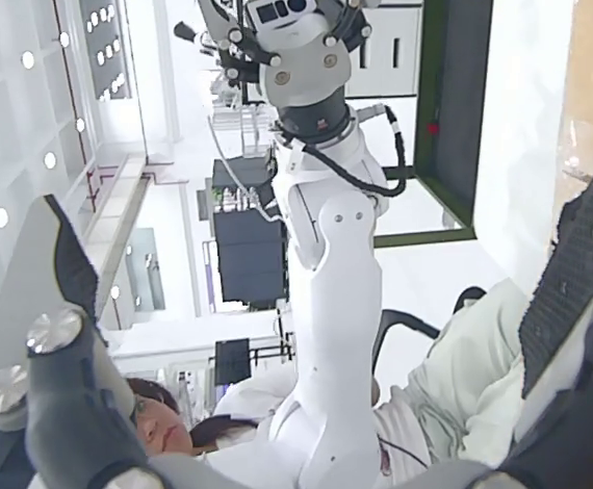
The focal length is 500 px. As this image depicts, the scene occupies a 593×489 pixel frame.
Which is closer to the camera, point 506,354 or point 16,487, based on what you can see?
point 16,487

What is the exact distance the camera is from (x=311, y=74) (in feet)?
1.155

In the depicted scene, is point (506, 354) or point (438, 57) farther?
point (438, 57)

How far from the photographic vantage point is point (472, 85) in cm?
98.9

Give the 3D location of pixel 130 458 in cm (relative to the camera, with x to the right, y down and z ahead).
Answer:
(-2.2, 2.8, 7.2)

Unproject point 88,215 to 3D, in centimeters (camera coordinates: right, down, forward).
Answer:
(-266.3, -37.5, 653.4)

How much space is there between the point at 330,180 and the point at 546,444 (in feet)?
1.184

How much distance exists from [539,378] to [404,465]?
81.3 centimetres

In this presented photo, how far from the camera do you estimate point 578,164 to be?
0.189m

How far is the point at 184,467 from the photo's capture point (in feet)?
0.225

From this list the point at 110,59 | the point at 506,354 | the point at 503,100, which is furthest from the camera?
the point at 110,59

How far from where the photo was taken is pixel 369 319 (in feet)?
1.601

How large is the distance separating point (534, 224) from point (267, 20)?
355 millimetres

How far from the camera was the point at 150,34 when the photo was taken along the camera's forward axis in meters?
5.797

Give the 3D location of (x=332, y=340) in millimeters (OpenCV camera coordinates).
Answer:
(32, 91, 492)

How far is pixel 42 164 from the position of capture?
19.726 feet

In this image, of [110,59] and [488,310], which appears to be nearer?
[488,310]

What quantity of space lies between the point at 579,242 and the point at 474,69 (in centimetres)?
101.5

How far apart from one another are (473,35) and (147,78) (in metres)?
5.818

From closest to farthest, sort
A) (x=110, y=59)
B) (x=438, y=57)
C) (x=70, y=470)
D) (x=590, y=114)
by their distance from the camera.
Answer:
(x=70, y=470) → (x=590, y=114) → (x=438, y=57) → (x=110, y=59)

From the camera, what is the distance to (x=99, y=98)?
6321 mm

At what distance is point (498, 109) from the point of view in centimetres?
54.7

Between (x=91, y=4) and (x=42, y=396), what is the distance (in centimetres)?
690.2
